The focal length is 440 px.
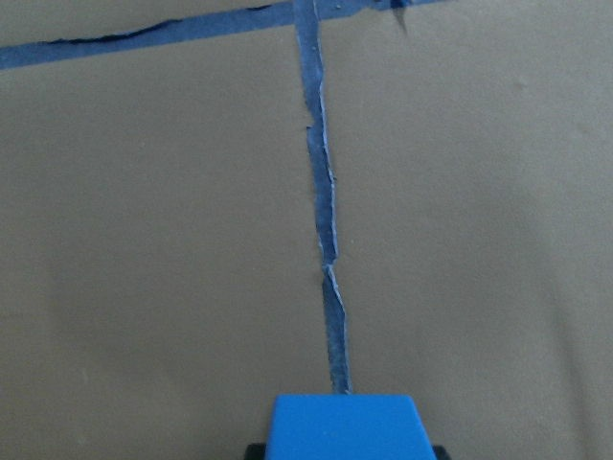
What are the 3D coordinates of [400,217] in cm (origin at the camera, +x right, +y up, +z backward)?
(3.7, 0.5, -17.7)

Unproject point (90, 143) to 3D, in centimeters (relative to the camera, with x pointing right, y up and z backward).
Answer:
(-9.4, 3.7, -19.1)

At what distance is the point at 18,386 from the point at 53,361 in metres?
0.020

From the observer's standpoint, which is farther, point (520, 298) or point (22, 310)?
point (22, 310)

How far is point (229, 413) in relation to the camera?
7.25 inches

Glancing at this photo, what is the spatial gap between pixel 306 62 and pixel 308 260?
0.081 metres

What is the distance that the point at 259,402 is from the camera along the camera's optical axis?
0.183m

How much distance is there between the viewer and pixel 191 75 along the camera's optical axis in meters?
0.187

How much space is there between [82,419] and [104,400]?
13 mm

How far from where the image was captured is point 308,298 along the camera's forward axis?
18.1 centimetres

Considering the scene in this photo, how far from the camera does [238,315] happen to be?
0.184m

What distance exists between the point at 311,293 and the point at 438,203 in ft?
0.204

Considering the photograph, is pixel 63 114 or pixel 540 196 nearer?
pixel 540 196

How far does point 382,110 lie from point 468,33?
45mm

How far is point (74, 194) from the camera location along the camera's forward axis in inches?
7.55

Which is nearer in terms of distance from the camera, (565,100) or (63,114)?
(565,100)

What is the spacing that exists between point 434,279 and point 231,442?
10.7cm

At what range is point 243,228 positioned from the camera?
0.184 m

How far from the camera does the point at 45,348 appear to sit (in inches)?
7.59

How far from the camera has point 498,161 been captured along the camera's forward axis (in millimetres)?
173

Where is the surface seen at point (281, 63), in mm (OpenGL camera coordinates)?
(-11, 68, -183)
